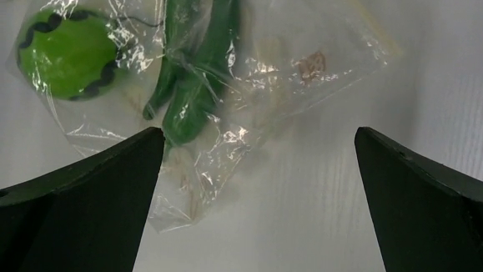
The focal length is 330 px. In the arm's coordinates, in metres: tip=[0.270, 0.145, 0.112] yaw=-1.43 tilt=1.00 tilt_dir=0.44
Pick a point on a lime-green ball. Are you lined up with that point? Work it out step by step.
Lime-green ball: pixel (67, 53)
Where the gripper would land, going straight down: (315, 124)
Offset right in the picture ~ -0.176 m
Offset up in the picture ~ 0.052 m
Picture right, in the arm's axes = (cos(yaw), sin(yaw)) = (cos(-1.43), sin(-1.43)) = (0.140, -0.990)
Picture up, in the arm's axes = (-sin(yaw), cos(yaw)) = (0.990, 0.140)
Move = offset right * picture right + offset up * picture up = -0.176 * (0.140, -0.990) + 0.052 * (0.990, 0.140) = (0.027, 0.182) m
Goal = tip + move = (0.270, 0.145) + (0.027, 0.182) = (0.297, 0.327) m
Length of the move = sqrt(0.027**2 + 0.182**2) = 0.184 m
Lined up (within 0.02 m)? 0.184 >= 0.02, so no
